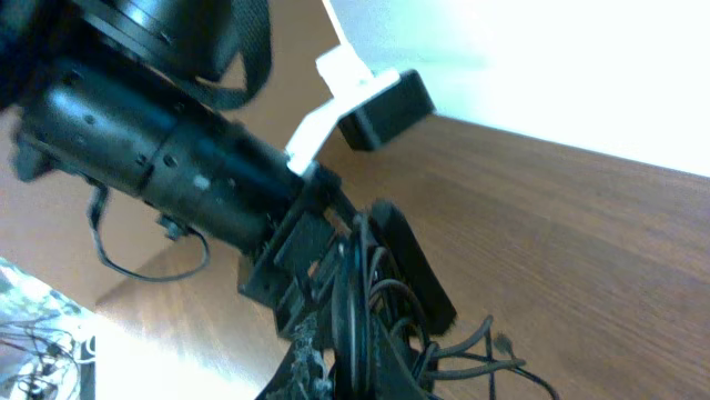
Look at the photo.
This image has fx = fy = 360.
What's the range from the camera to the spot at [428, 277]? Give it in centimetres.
15.8 cm
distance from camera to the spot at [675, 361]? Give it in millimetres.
318 mm
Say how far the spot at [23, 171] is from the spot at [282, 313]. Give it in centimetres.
12.5 cm
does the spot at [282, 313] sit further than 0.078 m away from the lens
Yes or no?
Yes
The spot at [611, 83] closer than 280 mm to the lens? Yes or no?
No
